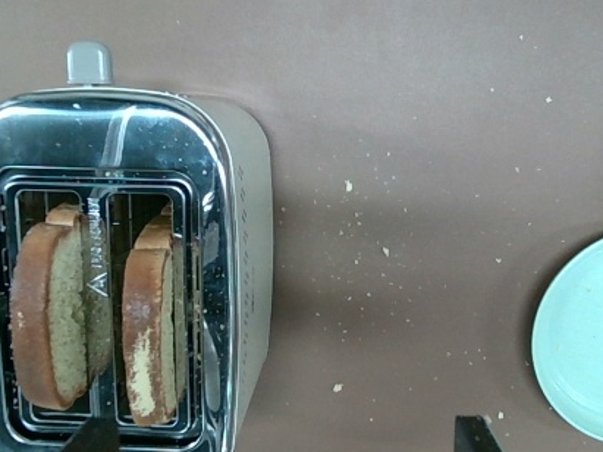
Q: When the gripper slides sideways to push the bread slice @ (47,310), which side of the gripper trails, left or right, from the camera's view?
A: right
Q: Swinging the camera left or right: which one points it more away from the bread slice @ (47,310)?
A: right
